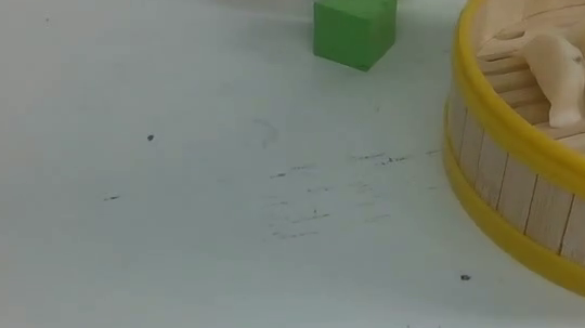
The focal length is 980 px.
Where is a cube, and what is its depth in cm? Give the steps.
Location: (358, 5)
Edge pixels: (314, 12), (394, 35)
Span in pixels = √((394 - 314)² + (35 - 12)²) = 83 px
Actual span ≈ 4.8 cm
Depth = focal length · actual span / span in pixels = 980 · 4.8 / 83 = 56.7 cm
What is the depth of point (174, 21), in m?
0.57
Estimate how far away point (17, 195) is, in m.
0.46
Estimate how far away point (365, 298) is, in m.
0.42
